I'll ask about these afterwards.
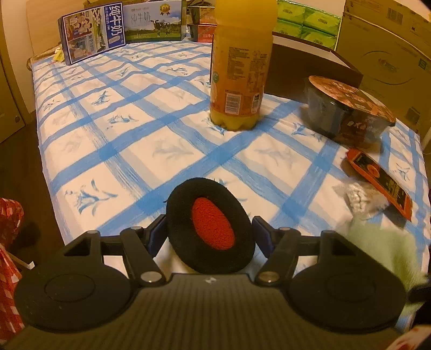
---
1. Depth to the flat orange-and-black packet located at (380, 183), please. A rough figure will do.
232 millimeters from the camera.
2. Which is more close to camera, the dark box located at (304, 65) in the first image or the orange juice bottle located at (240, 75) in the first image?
The orange juice bottle is nearer.
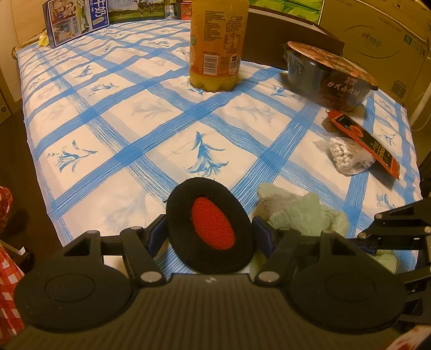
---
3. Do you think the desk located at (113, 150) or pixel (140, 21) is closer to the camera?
The desk located at (113, 150), it seems.
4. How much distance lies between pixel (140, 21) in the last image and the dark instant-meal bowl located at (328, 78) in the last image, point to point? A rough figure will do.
I get 823 millimeters.
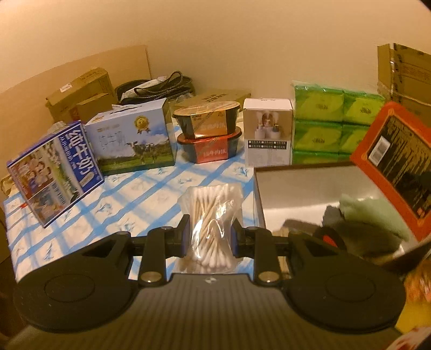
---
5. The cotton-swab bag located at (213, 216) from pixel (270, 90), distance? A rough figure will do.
That's roughly 1116 millimeters.
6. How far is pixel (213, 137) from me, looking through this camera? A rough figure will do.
About 611 millimeters.
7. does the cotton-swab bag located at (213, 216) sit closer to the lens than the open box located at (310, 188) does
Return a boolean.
True
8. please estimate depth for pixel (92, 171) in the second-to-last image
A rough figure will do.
About 193 millimeters from the camera.
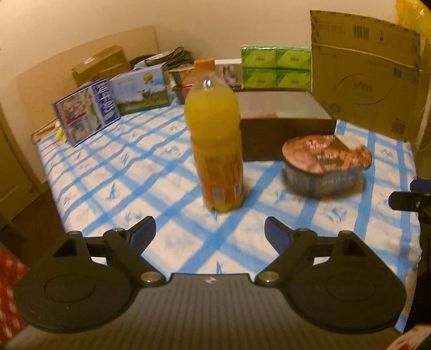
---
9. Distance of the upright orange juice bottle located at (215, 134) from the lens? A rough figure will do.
Its depth is about 298 millimeters.
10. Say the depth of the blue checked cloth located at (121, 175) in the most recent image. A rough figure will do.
The blue checked cloth located at (121, 175) in the most recent image sits about 527 millimeters away.
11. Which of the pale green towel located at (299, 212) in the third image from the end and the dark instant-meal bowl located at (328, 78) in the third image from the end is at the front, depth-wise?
The pale green towel, by the look of it.
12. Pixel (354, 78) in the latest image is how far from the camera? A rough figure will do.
Close to 489 millimeters.
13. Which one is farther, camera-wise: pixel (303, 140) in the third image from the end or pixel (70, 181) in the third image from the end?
My answer is pixel (303, 140) in the third image from the end.
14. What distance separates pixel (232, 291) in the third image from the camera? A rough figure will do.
Looks like 55 millimeters.
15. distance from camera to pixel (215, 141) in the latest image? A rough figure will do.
I'd say 303 millimeters.
